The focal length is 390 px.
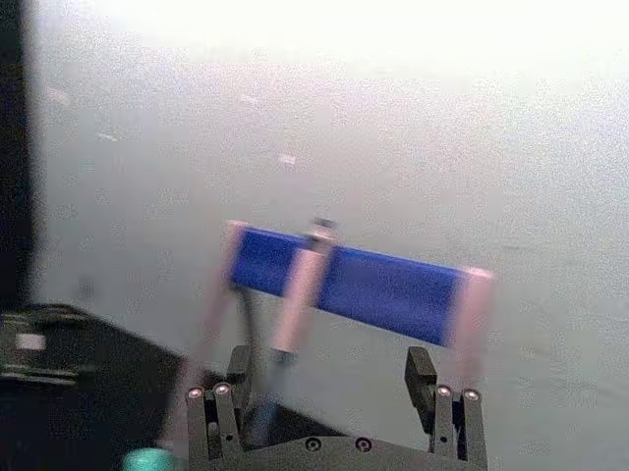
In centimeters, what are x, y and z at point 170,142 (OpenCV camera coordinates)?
(-24.8, -16.3, 67.5)

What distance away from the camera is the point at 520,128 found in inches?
15.96

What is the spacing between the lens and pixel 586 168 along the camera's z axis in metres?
0.379

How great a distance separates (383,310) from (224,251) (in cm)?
20.5

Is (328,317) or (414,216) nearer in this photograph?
(414,216)

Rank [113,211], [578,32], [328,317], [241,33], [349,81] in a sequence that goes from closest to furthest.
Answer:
[578,32] → [349,81] → [328,317] → [241,33] → [113,211]

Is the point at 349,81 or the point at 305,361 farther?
the point at 305,361

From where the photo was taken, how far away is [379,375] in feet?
1.650

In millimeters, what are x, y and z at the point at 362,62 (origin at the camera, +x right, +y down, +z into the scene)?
(63, -221, 489)

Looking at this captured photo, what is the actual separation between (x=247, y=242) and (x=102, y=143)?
50.5 cm

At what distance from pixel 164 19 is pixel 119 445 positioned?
66.1cm

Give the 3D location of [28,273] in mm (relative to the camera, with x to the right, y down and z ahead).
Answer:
(-679, 90, 916)

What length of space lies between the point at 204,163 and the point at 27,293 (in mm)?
644

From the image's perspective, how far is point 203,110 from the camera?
631mm

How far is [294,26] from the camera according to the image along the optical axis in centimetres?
53.5

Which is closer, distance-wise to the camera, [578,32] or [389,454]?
[389,454]

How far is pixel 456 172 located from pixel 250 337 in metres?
0.340

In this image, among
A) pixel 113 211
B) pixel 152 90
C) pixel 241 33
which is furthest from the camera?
pixel 113 211

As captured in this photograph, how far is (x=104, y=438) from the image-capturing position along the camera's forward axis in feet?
1.492

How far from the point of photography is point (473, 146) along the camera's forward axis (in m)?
0.430

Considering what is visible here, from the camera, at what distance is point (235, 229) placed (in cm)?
46.7

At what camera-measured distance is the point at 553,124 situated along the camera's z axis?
39.0 centimetres

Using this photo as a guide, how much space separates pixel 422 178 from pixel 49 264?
2.883 feet
